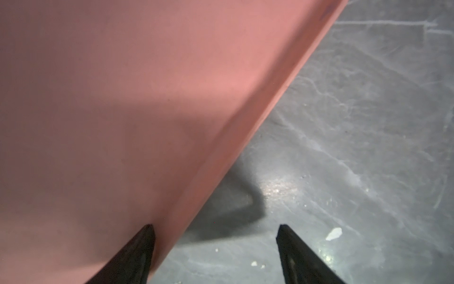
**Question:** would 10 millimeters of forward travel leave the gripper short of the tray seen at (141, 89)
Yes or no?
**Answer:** Yes.

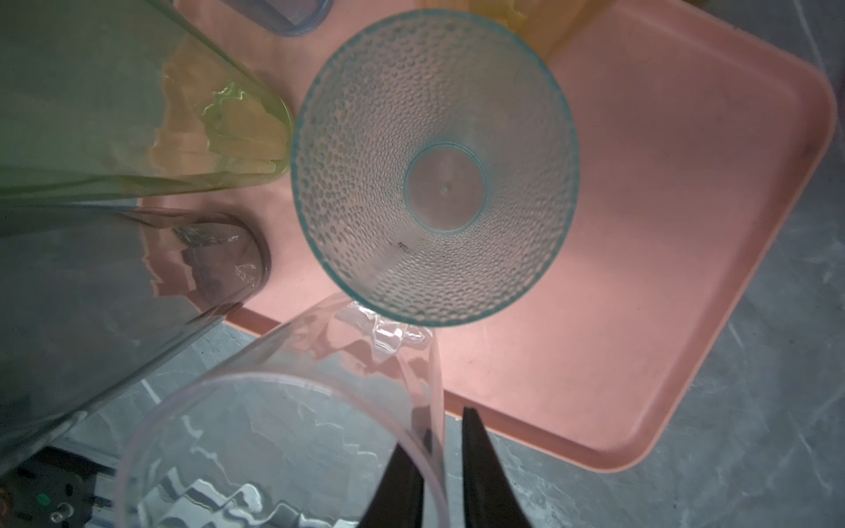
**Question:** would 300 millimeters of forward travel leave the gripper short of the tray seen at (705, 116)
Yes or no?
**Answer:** No.

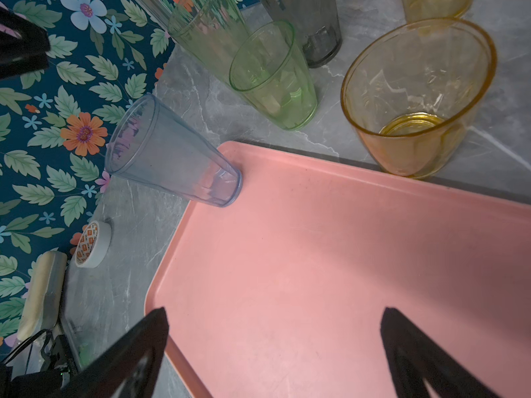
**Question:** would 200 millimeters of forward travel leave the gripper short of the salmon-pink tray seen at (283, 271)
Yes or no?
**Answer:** No.

